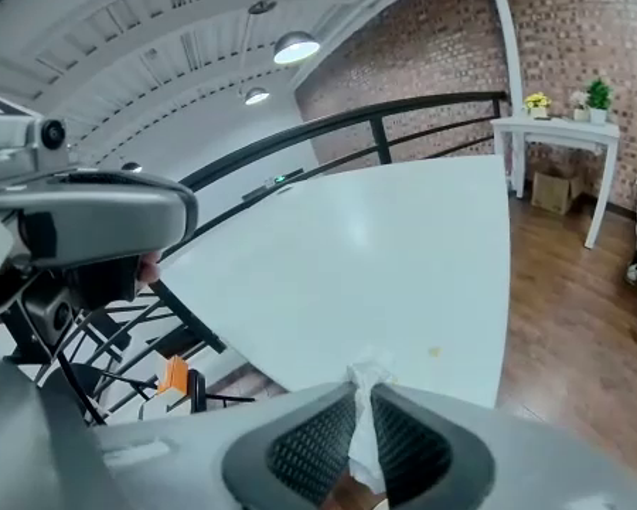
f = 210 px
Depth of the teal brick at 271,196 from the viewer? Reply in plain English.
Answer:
I can't spot any teal brick.
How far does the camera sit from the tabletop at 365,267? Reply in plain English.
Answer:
The camera sees the tabletop at 365,267 at a depth of 0.23m.
